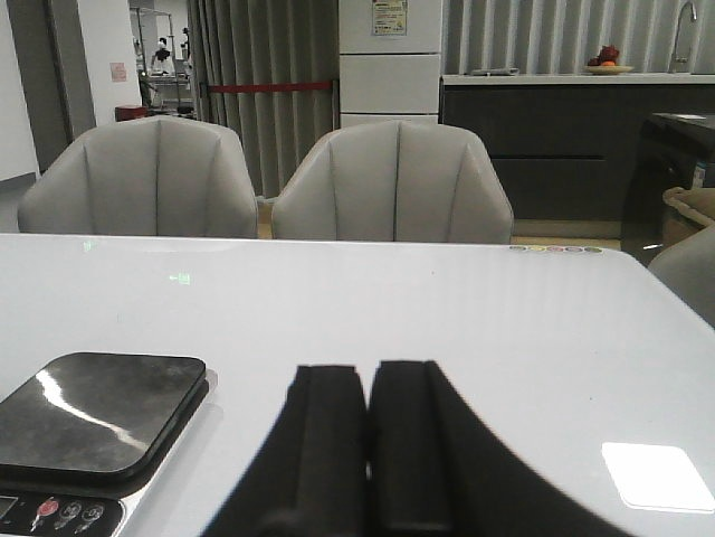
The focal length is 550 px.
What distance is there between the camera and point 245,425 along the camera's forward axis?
0.440 metres

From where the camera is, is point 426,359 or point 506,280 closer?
point 426,359

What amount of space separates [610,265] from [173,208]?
880mm

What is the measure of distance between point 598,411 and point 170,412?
0.340 meters

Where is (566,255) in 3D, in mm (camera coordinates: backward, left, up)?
(-812, -312, 0)

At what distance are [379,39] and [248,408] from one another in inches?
115.13

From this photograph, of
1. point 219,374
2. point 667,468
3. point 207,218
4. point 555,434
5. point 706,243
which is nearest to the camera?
point 667,468

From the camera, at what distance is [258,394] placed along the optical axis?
0.482m

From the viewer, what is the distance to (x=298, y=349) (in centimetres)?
56.0

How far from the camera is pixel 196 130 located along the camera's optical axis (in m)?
1.209

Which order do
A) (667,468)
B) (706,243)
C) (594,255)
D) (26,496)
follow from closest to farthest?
1. (26,496)
2. (667,468)
3. (706,243)
4. (594,255)

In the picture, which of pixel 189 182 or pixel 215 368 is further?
pixel 189 182

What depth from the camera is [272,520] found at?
0.073m

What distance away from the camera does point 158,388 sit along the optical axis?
42.6 cm

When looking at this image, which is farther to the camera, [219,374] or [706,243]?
[706,243]

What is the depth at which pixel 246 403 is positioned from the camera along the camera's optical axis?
0.469m

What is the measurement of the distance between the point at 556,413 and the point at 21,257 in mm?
784

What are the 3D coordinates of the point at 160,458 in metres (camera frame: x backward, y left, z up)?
(-0.367, 0.128, -0.134)

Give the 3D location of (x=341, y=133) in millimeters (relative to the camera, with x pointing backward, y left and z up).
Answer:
(-1190, 28, 263)

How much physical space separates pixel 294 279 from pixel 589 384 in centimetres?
39.2

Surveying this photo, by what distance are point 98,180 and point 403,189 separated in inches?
25.74

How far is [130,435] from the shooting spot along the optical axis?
373mm

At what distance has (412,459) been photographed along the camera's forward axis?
0.093 metres
